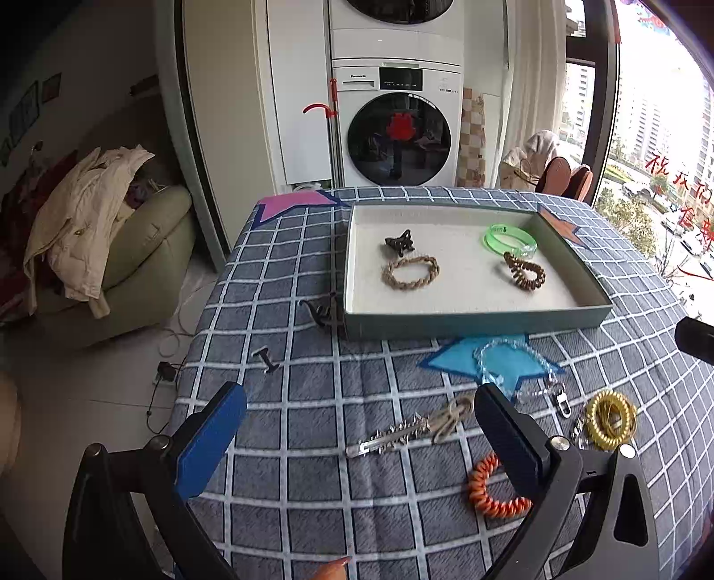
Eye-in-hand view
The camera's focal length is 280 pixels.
What's the camera's distance to the point at [276, 265], in millimetres? No need to be exact. Answer in a sentence. Answer: The point at [276, 265] sits about 328 mm away.
What's the camera's distance to the point at [139, 228], in millimetres? No need to be exact. Answer in a sentence. Answer: The point at [139, 228] sits about 638 mm away.
What's the camera's distance to the point at [482, 200], in millimetres? No need to be exact. Answer in a sentence. Answer: The point at [482, 200] sits about 448 mm away.
What's the camera's distance to the point at [210, 172], in millimetres? No need to be exact. Answer in a sentence. Answer: The point at [210, 172] sits about 845 mm away.
What's the camera's distance to the point at [267, 126], in millimetres? No need to be exact. Answer in a sentence. Answer: The point at [267, 126] sits about 789 mm away.
What's the camera's distance to the point at [446, 122], in millimetres? No need to be exact. Answer in a sentence. Answer: The point at [446, 122] sits about 1045 mm away.
